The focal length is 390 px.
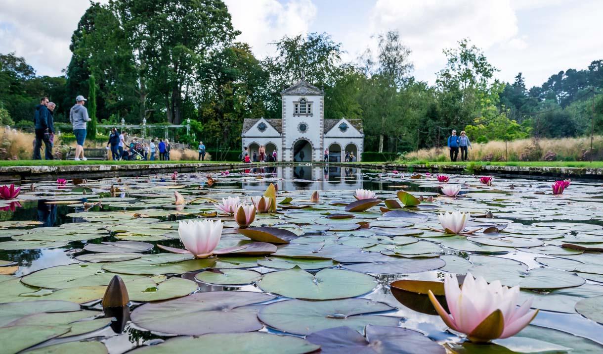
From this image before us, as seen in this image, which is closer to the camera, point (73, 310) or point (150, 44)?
point (73, 310)

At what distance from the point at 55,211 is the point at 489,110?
38977 mm

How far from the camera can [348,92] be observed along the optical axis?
38406mm

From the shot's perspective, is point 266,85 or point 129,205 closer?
point 129,205

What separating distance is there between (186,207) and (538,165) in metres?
8.37

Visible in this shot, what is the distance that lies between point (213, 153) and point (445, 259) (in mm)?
32731

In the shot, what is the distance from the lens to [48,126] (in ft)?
27.0

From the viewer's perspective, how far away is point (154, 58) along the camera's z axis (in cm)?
3150

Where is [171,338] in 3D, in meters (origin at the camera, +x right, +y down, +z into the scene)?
(-0.25, 0.31, 0.74)

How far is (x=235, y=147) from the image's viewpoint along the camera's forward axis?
36.5 meters

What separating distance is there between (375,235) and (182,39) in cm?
3342

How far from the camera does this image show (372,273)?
1.26 metres

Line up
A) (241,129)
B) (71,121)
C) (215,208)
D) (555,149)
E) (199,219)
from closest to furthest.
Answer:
1. (199,219)
2. (215,208)
3. (71,121)
4. (555,149)
5. (241,129)

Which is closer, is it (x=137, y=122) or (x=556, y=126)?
(x=556, y=126)

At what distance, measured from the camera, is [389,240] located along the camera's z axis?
180 centimetres

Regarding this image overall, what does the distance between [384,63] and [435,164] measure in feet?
78.5

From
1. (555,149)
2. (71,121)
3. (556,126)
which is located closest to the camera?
(71,121)

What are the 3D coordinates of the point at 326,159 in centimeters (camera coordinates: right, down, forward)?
(212, -147, 3334)

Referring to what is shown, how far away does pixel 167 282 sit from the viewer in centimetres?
111

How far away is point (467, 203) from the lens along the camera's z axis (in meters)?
3.34

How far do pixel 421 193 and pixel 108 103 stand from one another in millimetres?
36949

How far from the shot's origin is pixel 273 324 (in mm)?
817

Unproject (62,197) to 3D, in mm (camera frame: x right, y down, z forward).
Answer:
(-2157, 183, 3537)
